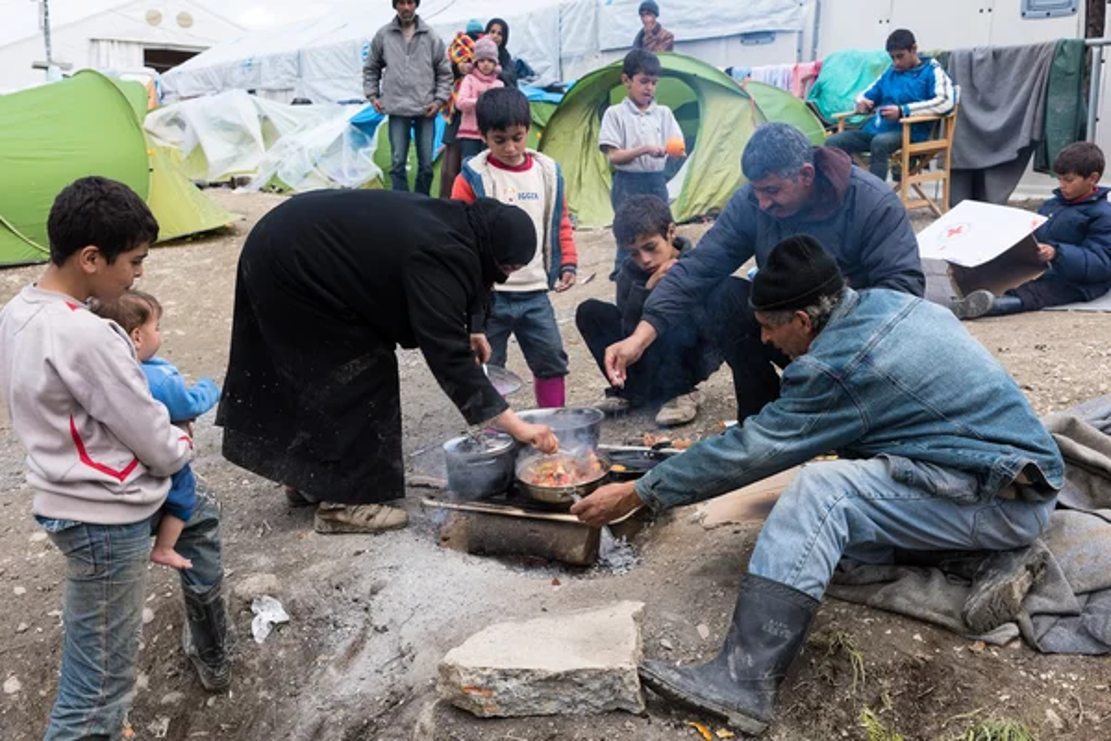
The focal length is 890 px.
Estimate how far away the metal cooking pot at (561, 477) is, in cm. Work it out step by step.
Opposite edges: (515, 476), (607, 472)
Real size ≈ 33.8 cm
Apparent size = √((607 − 515)² + (476 − 472)²) = 92 px
Depth = focal length × real size / apparent size = 890 × 33.8 / 92 = 327.0 cm
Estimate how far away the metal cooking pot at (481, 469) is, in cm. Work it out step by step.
Opposite edges: (444, 453), (518, 453)
Real size ≈ 29.5 cm
Apparent size = 518 − 444 = 74 px
Depth = focal length × real size / apparent size = 890 × 29.5 / 74 = 354.8 cm
